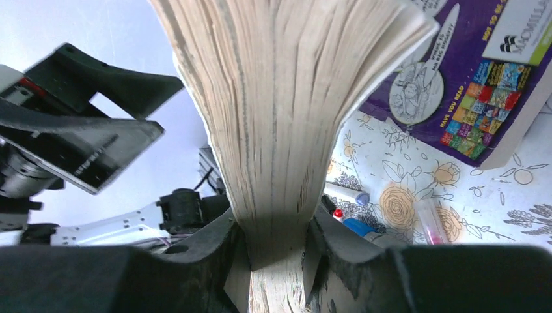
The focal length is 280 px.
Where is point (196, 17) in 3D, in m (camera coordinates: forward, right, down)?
(0.071, -0.021, -0.036)

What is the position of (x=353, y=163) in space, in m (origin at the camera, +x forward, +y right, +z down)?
(0.295, 0.079, 0.004)

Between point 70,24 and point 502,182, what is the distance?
2.730 ft

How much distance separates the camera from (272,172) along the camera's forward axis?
9.4 centimetres

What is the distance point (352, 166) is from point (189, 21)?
0.250 meters

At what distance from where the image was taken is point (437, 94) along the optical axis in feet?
0.598

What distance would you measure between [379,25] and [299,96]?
1.12 inches

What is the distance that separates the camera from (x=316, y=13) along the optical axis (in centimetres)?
7.3

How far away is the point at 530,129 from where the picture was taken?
0.537 feet

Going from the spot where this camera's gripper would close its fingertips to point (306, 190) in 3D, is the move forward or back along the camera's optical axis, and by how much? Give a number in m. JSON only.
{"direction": "back", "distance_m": 0.049}

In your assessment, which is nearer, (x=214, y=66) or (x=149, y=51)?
(x=214, y=66)

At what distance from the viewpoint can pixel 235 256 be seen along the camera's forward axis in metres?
0.078

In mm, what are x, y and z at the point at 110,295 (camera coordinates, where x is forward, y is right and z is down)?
(30, -18, 15)

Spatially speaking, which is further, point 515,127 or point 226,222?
point 515,127

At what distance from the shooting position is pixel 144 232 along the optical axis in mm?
530

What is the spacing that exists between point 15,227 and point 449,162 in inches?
18.15

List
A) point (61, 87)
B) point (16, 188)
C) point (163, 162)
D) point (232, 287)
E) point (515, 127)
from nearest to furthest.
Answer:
point (232, 287), point (515, 127), point (61, 87), point (16, 188), point (163, 162)

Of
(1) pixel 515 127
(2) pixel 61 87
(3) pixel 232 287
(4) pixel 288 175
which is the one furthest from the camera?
(2) pixel 61 87

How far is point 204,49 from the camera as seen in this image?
0.247 ft

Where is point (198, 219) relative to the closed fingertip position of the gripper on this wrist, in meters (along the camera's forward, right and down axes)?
(0.407, -0.157, 0.100)

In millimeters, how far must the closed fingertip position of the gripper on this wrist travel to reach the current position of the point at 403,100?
124

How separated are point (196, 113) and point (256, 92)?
2.622 ft

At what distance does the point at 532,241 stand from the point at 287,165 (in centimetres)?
17.4

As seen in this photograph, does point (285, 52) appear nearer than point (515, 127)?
Yes

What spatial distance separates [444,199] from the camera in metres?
0.213

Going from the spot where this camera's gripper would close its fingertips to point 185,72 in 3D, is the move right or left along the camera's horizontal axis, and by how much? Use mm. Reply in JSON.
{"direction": "left", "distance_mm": 25}

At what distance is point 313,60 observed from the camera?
0.256 feet
